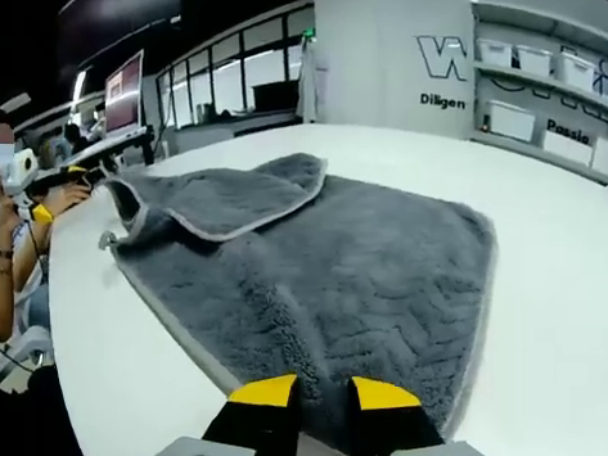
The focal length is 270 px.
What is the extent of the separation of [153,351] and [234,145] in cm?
82.3

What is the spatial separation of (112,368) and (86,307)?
0.316ft

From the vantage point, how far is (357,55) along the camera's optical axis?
7.930 ft

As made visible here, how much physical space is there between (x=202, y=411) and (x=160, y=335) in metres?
0.072

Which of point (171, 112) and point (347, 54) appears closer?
point (347, 54)

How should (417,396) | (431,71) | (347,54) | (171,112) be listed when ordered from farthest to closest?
(171,112)
(347,54)
(431,71)
(417,396)

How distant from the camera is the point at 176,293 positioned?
197mm

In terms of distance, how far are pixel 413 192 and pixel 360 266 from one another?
0.208m

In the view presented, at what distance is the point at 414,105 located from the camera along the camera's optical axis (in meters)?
2.389

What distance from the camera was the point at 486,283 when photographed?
0.177 metres

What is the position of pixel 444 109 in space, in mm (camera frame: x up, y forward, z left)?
(1193, 2222, -1343)

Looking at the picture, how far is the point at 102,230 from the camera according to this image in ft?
1.141

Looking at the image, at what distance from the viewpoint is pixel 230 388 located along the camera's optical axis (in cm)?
12.1

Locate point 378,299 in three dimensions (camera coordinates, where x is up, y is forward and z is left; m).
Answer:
(-0.048, 0.174, -0.050)

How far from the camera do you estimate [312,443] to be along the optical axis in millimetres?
95

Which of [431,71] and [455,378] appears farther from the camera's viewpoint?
[431,71]

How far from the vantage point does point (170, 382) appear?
0.127 metres

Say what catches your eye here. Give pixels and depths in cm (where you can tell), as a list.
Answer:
- towel (328, 262): 21.8 cm
- person (0, 236)
